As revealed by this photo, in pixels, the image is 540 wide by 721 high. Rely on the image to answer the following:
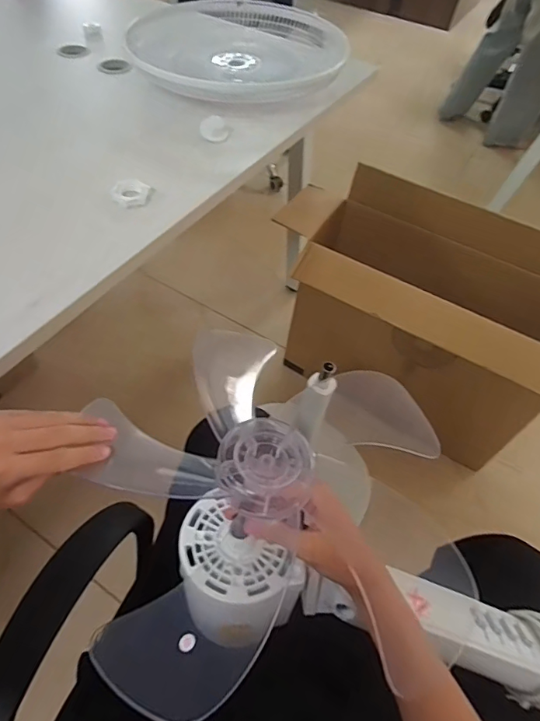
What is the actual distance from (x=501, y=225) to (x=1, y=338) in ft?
3.578

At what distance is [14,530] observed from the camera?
41.21 inches

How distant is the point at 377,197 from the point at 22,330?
950 mm

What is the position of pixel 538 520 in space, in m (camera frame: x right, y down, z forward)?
(0.732, 0.429, 1.371)

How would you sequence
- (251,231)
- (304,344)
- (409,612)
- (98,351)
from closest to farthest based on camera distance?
1. (409,612)
2. (304,344)
3. (98,351)
4. (251,231)

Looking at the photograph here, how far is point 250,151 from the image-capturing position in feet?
2.829

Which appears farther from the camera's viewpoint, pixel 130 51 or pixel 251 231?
pixel 251 231

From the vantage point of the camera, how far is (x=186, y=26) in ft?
3.216

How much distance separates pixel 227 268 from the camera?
1.679 m

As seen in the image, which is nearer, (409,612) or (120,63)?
(409,612)

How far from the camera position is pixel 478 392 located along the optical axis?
3.807 ft

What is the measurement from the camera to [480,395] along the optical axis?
3.817ft

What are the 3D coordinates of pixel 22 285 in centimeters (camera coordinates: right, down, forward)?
(-29.3, -9.0, 53.3)

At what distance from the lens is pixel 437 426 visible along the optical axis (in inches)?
49.88

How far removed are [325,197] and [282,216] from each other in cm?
13.2

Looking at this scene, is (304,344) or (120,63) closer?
(120,63)

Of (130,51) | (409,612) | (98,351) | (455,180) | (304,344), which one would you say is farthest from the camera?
(455,180)

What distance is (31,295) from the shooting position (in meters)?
0.530

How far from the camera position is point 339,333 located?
1.250 m

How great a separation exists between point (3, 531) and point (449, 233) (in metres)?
1.253

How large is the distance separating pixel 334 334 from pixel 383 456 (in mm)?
370

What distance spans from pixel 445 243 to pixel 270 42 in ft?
2.089

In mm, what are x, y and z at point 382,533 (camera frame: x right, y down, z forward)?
(278, 421, 1224)
